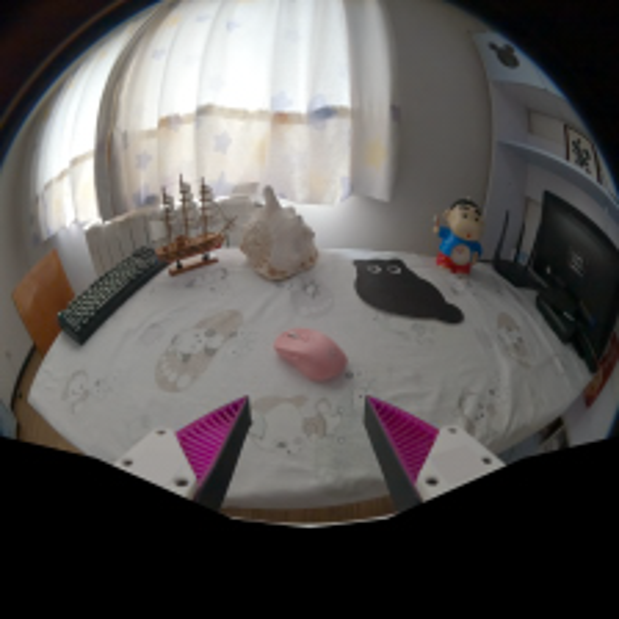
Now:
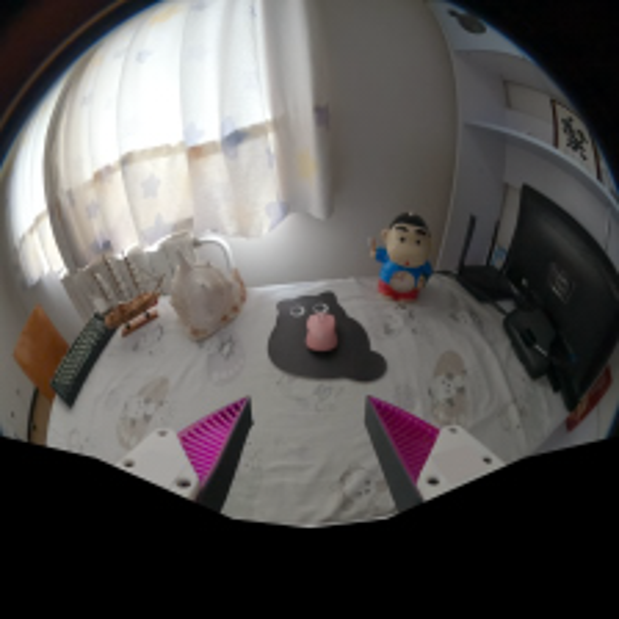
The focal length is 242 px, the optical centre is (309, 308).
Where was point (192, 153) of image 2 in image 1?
[277, 118]
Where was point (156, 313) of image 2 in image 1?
[215, 258]
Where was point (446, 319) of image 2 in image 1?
[494, 291]
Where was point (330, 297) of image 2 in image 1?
[399, 262]
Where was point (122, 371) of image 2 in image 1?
[171, 305]
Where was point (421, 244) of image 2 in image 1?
[478, 222]
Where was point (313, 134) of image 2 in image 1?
[387, 126]
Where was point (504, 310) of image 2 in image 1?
[533, 294]
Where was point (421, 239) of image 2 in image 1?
[478, 217]
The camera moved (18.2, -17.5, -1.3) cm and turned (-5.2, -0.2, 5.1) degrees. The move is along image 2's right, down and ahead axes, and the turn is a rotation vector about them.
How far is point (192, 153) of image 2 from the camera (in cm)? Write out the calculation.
Match in image 1: (277, 118)
Lens distortion: too large to triangulate
Estimated depth ≈ 51.2 cm
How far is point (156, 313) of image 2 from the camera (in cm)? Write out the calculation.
Match in image 1: (215, 258)
Lens distortion: too large to triangulate
Estimated depth ≈ 58.7 cm
